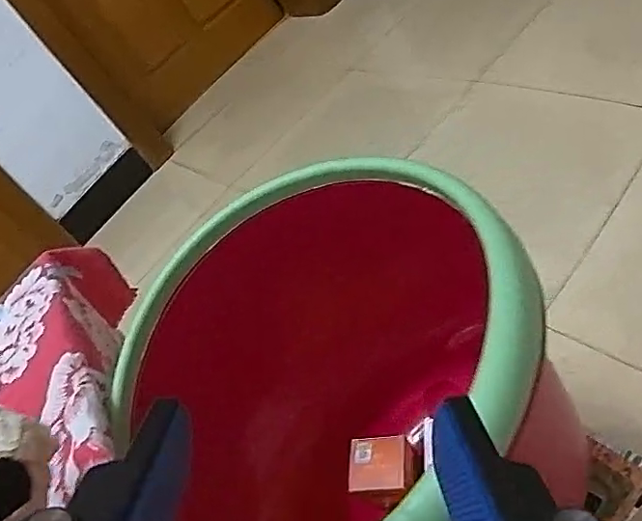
Looking at this photo, what's the depth of pixel (434, 260) in m? Tell me briefly. -> Pixel (434, 260) lies at roughly 0.3 m from the camera.
hey which is further back, pixel (252, 59) or pixel (65, 342)
Tell me briefly. -> Comparing pixel (65, 342) and pixel (252, 59), the more distant object is pixel (252, 59).
Work out how far pixel (315, 75) is from the camera's viewpoint. I need it in m. Tell me briefly. -> The depth of pixel (315, 75) is 1.8 m.
How far is pixel (222, 10) from me, looking through this camera in m? Tell me briefly. -> The distance between the lens and pixel (222, 10) is 2.2 m.
How far does the camera sit from pixel (284, 132) in m? Tell me briefly. -> Pixel (284, 132) has a depth from the camera of 1.6 m.
Find the distance between pixel (65, 342) and pixel (222, 10). I need it in m. Tell me briefly. -> The distance of pixel (65, 342) from pixel (222, 10) is about 2.1 m.
What's the depth of pixel (461, 30) in this frame in m? Tell me briefly. -> The distance from the camera to pixel (461, 30) is 1.5 m.
